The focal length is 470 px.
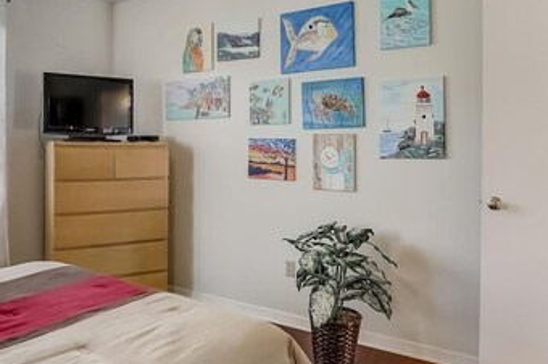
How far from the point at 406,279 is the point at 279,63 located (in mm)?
1569

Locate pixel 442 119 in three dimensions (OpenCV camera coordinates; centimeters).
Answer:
(92, -36, 271)

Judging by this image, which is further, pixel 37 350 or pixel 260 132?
pixel 260 132

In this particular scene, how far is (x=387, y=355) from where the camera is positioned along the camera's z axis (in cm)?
293

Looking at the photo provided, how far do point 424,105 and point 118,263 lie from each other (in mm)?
2279

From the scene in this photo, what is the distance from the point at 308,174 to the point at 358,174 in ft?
1.10

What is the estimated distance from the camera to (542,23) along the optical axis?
2347 mm

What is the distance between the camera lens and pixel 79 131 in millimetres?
3284

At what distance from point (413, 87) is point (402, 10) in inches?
18.2

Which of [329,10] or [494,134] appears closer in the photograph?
[494,134]

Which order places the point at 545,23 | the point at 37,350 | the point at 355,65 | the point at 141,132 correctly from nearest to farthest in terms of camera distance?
1. the point at 37,350
2. the point at 545,23
3. the point at 355,65
4. the point at 141,132

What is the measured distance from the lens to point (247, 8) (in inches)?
127

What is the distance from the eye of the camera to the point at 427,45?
271cm

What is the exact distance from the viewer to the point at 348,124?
9.71ft

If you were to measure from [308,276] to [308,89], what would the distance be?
119 cm

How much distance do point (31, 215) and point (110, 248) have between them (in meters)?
0.68

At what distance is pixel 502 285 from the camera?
255cm

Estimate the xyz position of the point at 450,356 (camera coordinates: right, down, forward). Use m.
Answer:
(0.95, 0.94, 2.82)

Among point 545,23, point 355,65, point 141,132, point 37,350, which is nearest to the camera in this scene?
point 37,350

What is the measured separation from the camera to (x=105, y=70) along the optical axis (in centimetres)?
384

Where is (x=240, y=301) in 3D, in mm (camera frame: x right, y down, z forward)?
(-259, 854, 3482)

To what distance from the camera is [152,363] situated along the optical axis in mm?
1244

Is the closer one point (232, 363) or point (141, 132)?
point (232, 363)
